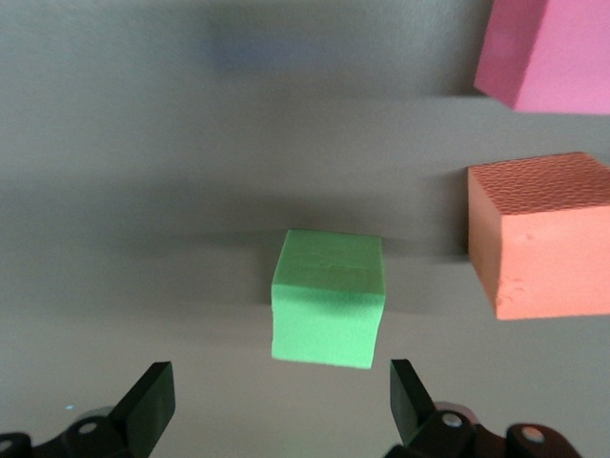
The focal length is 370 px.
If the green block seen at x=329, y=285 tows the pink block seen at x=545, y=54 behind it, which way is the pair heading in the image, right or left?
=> Left
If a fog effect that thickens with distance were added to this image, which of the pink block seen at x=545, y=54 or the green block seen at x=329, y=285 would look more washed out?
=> The green block
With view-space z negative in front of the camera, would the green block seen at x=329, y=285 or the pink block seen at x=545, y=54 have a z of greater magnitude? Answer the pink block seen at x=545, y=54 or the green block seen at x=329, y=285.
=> The green block
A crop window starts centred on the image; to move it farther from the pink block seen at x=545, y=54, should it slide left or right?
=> Left
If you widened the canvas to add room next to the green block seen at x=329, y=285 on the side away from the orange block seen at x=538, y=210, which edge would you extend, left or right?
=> Left
